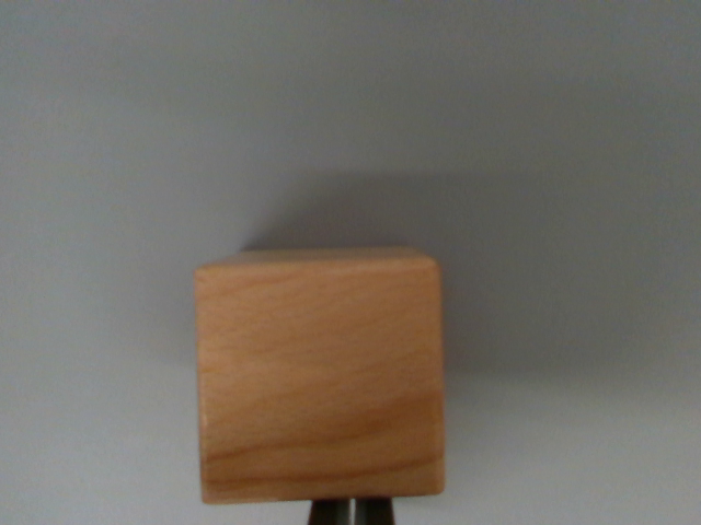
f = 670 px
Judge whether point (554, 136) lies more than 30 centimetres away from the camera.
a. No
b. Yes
a.
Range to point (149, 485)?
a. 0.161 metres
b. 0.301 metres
a.
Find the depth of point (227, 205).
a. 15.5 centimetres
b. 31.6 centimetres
a.
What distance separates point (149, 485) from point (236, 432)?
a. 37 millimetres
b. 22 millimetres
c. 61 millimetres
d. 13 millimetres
c.
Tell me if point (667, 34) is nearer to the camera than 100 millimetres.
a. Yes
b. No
b.
